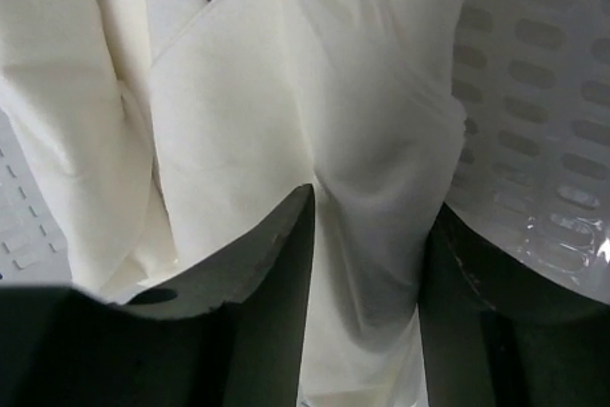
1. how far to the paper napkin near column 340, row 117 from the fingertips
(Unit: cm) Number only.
5.0
